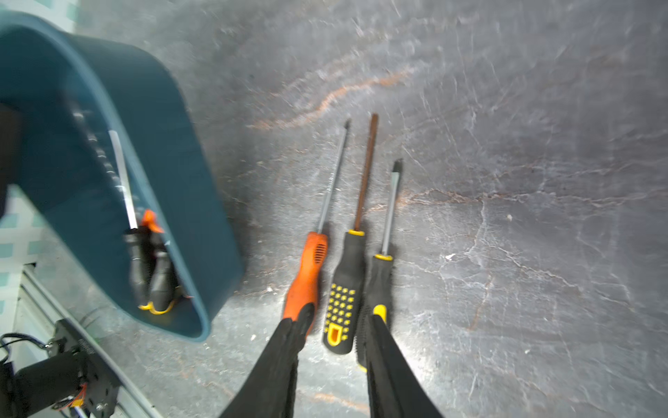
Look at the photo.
| end effector tip to the orange screwdriver at <302, 293> distance | 11.1 centimetres |
